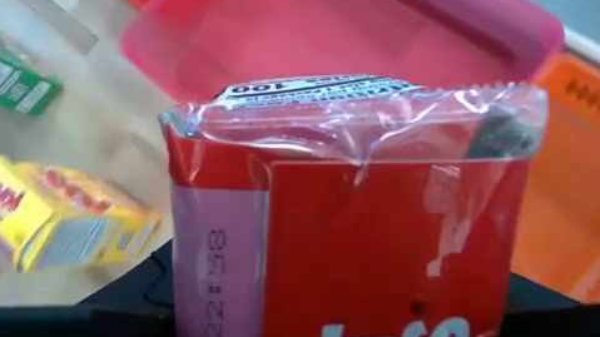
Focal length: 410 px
Query: Which sits in front relative to the camera, the surface at (213,80) or the surface at (18,336)?
Result: the surface at (18,336)
Query: Tell me how far into the scene the surface at (361,31) sits, measured from the camera.
Result: approximately 33.8 centimeters
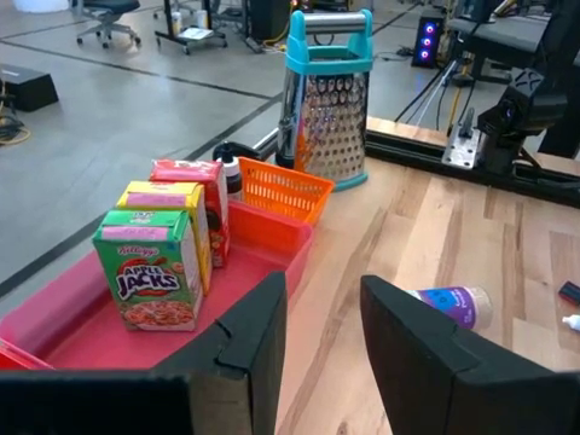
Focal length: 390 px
Query: Which sits in front relative to the camera, the surface at (119,155) or the surface at (154,104)?
Result: the surface at (119,155)
Query: Tell me how far into the scene the surface at (357,58) sits, measured from the camera.
Result: approximately 53.7 centimeters
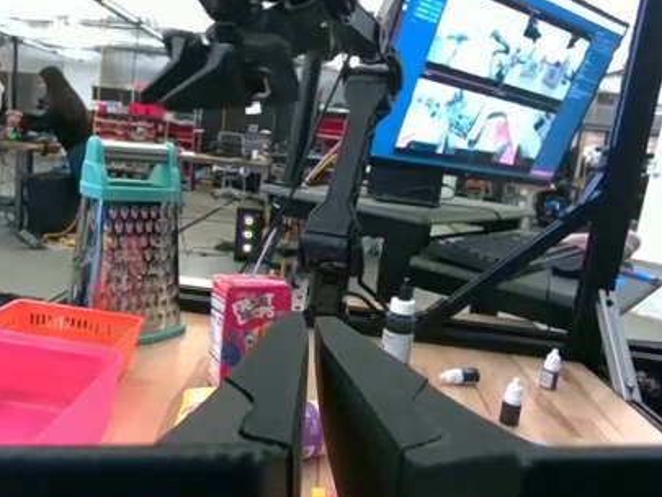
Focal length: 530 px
Query: Which sits in front relative to the camera, the surface at (417,411) or the surface at (563,280)?
Result: the surface at (417,411)
Query: Tell me how far into the scene the surface at (509,2) sits, measured from the camera.
Result: approximately 84.9 centimeters
